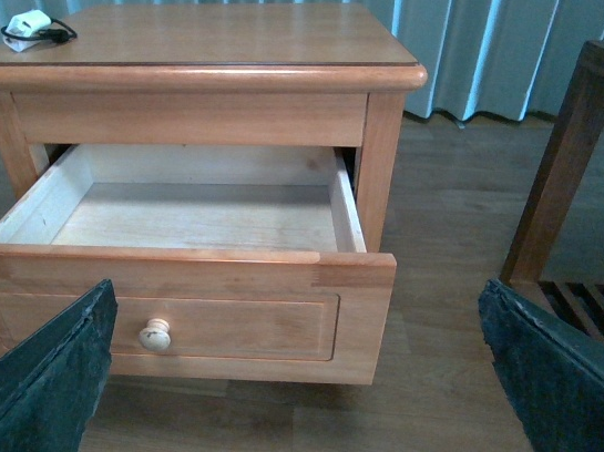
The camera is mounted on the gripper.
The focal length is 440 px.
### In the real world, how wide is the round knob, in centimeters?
Around 2.3 cm

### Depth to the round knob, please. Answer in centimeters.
Around 34.4 cm

